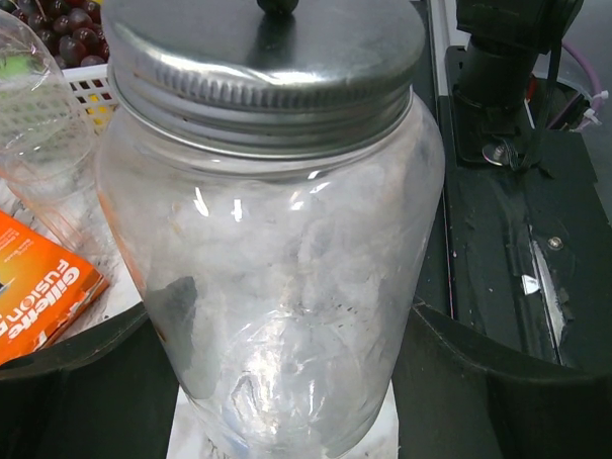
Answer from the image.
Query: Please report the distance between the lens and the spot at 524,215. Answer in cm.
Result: Looks like 32.0 centimeters.
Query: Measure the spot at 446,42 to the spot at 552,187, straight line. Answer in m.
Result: Straight line: 0.261 meters.
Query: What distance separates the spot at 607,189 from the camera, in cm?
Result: It's about 32.9 centimeters away.
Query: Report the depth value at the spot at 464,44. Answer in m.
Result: That's 0.491 meters.
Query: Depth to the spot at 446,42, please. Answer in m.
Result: The depth is 0.500 meters.
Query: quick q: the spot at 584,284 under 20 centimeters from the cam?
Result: No.
